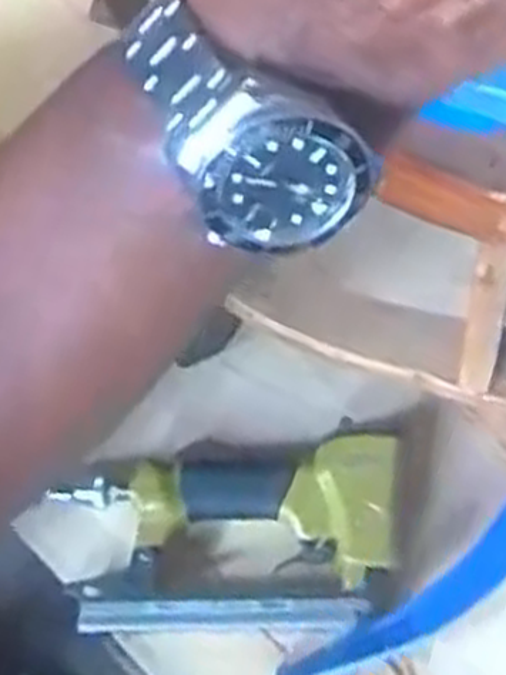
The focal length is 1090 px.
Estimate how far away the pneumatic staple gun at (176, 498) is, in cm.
68.9
